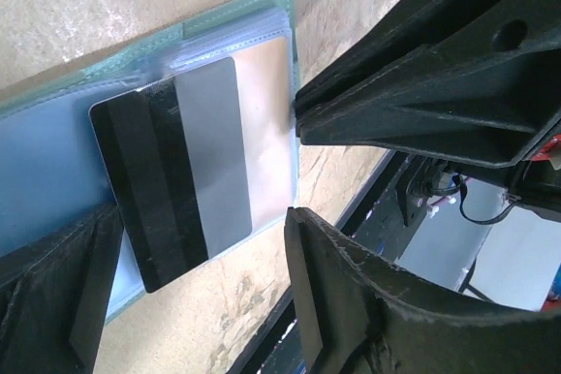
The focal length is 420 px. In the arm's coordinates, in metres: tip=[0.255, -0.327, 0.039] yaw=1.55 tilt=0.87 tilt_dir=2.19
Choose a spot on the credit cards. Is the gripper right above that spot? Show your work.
Credit cards: at (175, 171)
Going straight down, the gripper lands at: (176, 197)
Error right in the picture ≈ 0.001 m
Error up in the picture ≈ 0.011 m
Picture right, in the arm's axes = (cos(yaw), sin(yaw)) = (cos(1.55), sin(1.55)) = (0.021, 1.000)
Picture up, in the arm's axes = (-sin(yaw), cos(yaw)) = (-1.000, 0.021)
Move = error right × picture right + error up × picture up = 0.001 × (0.021, 1.000) + 0.011 × (-1.000, 0.021) = (-0.011, 0.001) m
Goal = tip + move = (0.255, -0.327) + (-0.011, 0.001) = (0.244, -0.326) m
Distance to move = √((-0.011)² + 0.001²) = 0.011 m
Lined up (within 0.02 m)? 0.011 < 0.02, so yes
